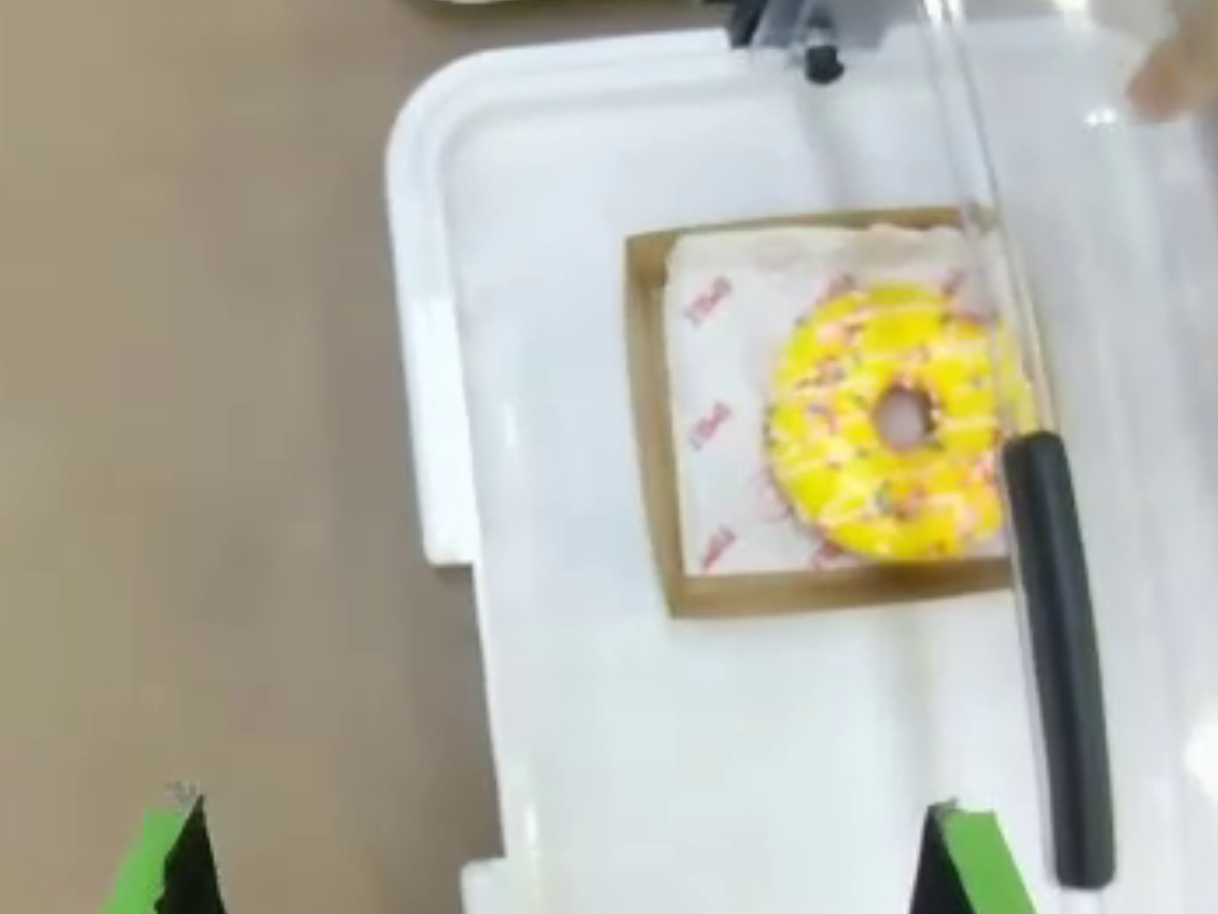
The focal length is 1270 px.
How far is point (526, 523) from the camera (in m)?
0.439
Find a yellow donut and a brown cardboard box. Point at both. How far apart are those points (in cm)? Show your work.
Yellow donut: pixel (883, 425), depth ≈ 42.2 cm
Brown cardboard box: pixel (876, 583), depth ≈ 42.1 cm
Offset in the image plane ≈ 5.4 cm
Depth offset = 42.2 − 42.1 = 0.1 cm
Total distance = √(offset in the image plane² + depth offset²) = √(5.4² + 0.1²) = 5.4 cm
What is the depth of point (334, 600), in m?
0.446
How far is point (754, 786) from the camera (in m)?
0.426
